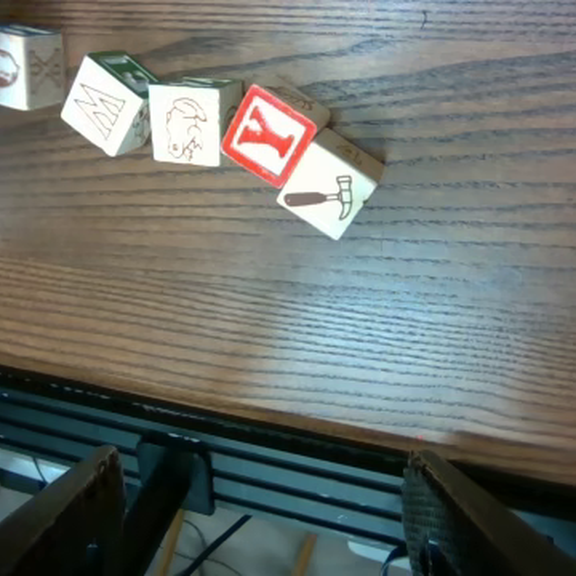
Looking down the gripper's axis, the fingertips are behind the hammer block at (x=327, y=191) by 12.8 cm.
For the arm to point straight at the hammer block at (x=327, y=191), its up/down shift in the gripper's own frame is 2.1 cm up.
